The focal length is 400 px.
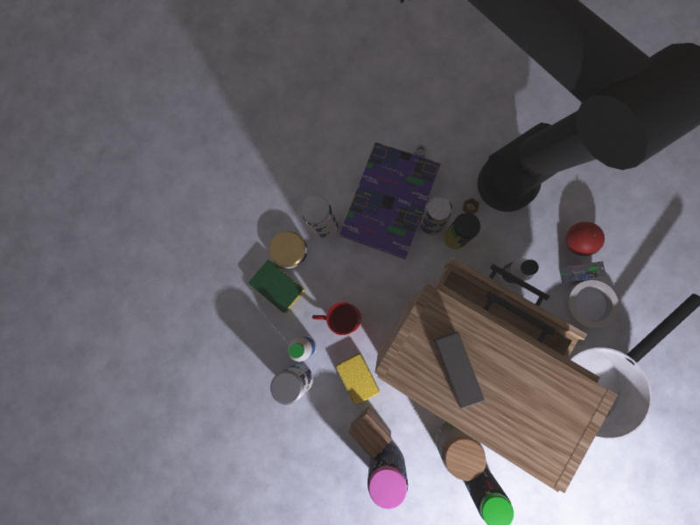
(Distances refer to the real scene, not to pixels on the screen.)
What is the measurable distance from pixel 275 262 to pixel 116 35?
0.771 meters

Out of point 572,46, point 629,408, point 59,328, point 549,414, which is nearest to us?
point 572,46

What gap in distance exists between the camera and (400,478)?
28.83 inches

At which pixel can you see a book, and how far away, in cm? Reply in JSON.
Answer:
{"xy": [389, 199], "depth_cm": 92.4}

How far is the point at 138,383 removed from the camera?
939mm

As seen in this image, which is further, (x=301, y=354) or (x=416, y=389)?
(x=301, y=354)

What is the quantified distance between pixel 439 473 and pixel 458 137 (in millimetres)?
758

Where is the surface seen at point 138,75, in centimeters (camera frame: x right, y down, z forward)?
(-55.2, -48.8, 104.8)

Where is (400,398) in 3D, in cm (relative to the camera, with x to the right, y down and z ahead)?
(11.1, 30.1, 88.6)

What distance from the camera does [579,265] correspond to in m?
0.834

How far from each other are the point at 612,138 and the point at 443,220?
0.346 metres

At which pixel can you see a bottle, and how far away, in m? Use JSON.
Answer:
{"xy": [521, 269], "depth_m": 0.788}

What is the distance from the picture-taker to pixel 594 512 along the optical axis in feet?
2.705

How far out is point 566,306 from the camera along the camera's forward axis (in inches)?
34.35

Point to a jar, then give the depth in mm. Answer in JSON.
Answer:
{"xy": [490, 500], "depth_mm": 706}

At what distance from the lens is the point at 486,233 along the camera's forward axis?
91.9 cm

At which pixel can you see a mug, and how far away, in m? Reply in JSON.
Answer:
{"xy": [341, 318], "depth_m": 0.916}

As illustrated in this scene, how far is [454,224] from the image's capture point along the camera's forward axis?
79.5cm

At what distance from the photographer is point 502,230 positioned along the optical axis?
917 mm

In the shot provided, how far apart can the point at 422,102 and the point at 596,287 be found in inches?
22.77

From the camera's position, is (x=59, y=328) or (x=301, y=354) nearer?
(x=301, y=354)
